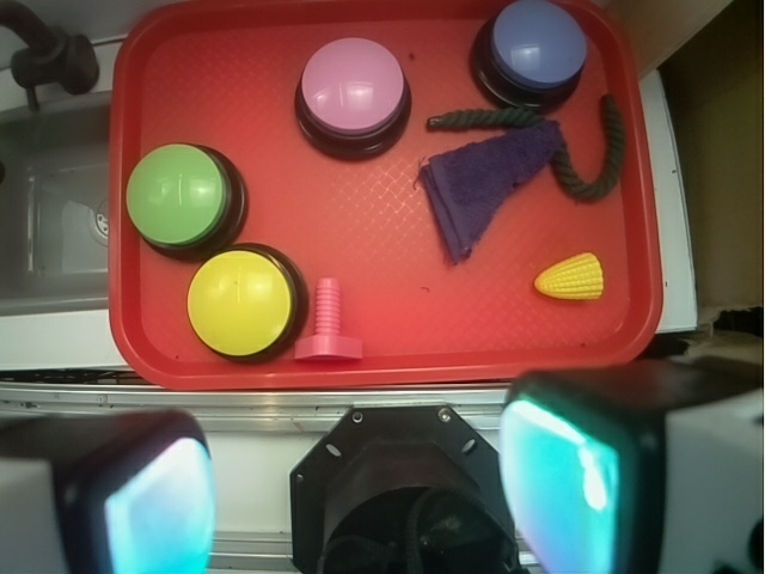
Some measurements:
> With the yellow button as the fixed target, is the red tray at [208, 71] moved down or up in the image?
down
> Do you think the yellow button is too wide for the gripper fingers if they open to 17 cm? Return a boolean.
False
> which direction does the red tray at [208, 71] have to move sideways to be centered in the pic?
right
